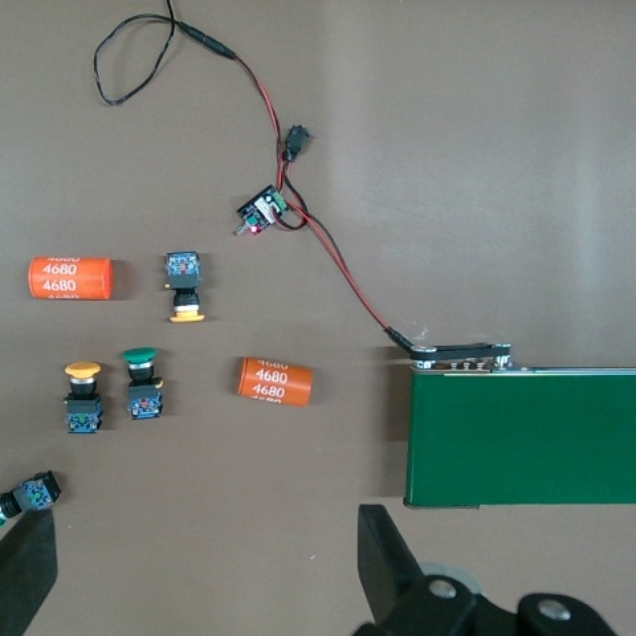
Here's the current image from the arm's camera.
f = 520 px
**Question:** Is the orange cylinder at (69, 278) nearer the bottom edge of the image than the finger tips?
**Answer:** No.

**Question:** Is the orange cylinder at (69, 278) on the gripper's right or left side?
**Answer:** Going by the photo, left.

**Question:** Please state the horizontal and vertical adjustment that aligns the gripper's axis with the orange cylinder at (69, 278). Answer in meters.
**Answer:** Go 0.177 m left and 0.076 m up.

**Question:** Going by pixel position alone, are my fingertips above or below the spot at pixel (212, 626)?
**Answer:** In the picture, the fingertips are above the spot at pixel (212, 626).

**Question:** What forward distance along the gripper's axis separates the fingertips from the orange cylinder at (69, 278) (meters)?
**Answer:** 0.395 m or so.

